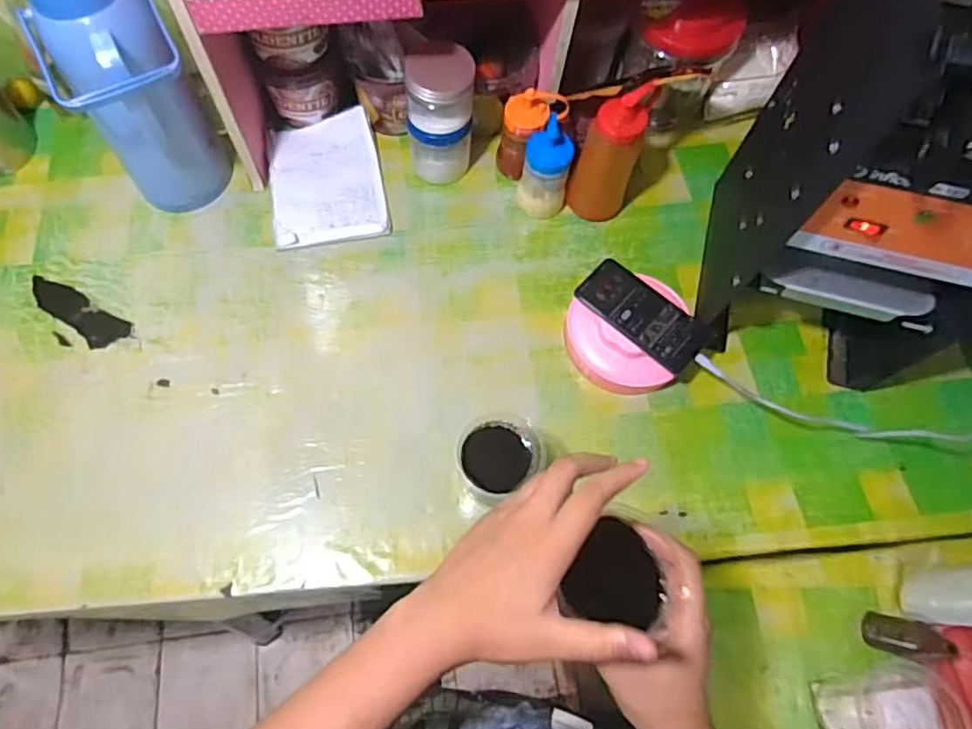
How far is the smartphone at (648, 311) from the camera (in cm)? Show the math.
Opposite edges: (588, 274), (695, 359)
Physical size across the view ≈ 16.1 cm
Size in the image = √((695 − 588)² + (359 − 274)²) = 137 px
Focal length ≈ 620 px
Depth = focal length × physical size ÷ size in the image = 620 × 16.1 ÷ 137 = 72.9 cm
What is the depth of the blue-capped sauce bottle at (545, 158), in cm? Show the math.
Opposite edges: (556, 112), (532, 217)
Physical size across the view ≈ 14.5 cm
Size in the image = √((556 − 532)² + (217 − 112)²) = 108 px
Depth = focal length × physical size ÷ size in the image = 620 × 14.5 ÷ 108 = 83.2 cm
